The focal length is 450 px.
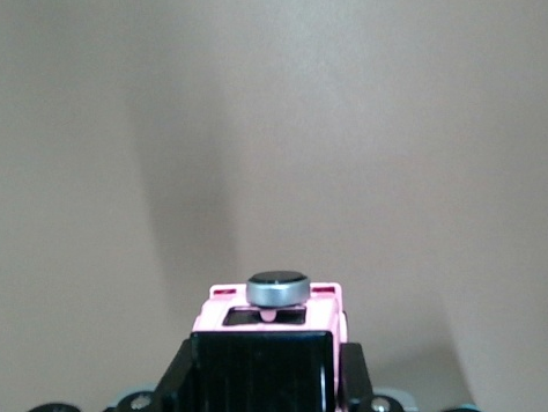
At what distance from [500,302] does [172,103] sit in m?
0.307

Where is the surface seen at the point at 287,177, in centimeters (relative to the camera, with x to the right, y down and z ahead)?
(1.1, -2.3, 35.7)

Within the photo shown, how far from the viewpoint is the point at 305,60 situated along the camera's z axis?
361 millimetres

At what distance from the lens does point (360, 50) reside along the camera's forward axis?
1.183 ft

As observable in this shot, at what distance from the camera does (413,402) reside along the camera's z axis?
324 millimetres

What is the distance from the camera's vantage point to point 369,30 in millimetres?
361

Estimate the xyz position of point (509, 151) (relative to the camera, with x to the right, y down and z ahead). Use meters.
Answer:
(0.194, -0.045, 0.354)

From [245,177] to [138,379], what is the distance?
0.576 feet

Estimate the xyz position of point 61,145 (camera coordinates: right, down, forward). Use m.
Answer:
(-0.166, -0.048, 0.361)

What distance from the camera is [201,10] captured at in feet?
1.197

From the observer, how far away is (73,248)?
1.170 feet

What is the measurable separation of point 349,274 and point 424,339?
7.9cm

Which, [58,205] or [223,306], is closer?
[223,306]

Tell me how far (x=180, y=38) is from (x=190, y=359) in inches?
11.40

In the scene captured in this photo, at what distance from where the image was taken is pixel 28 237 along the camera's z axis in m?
0.358

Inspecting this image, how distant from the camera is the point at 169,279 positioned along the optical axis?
35.4 centimetres

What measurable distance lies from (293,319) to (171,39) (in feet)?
0.939

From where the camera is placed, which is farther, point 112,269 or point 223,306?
point 112,269

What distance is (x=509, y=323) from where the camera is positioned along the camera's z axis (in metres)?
0.347
